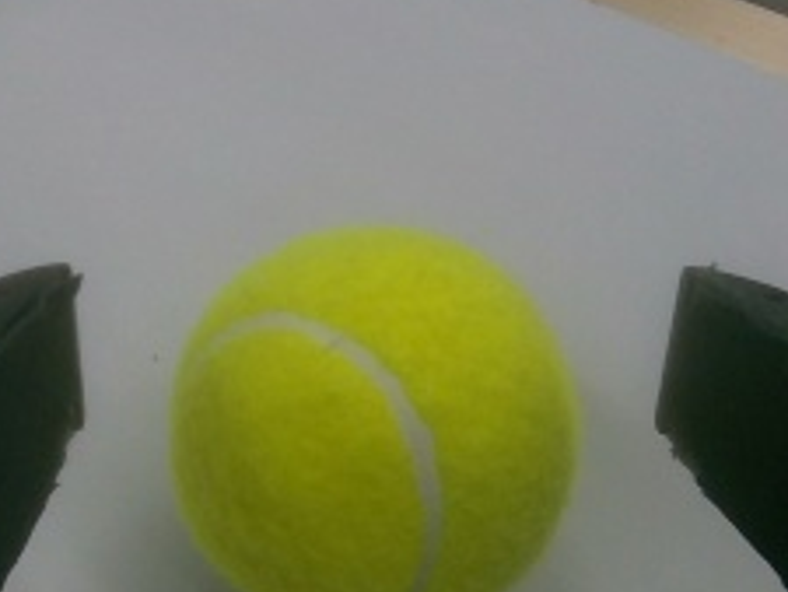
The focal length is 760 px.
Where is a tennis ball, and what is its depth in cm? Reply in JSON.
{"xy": [372, 425], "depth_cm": 10.1}
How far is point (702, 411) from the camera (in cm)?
8.9
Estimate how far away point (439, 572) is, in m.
0.105
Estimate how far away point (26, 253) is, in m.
0.196
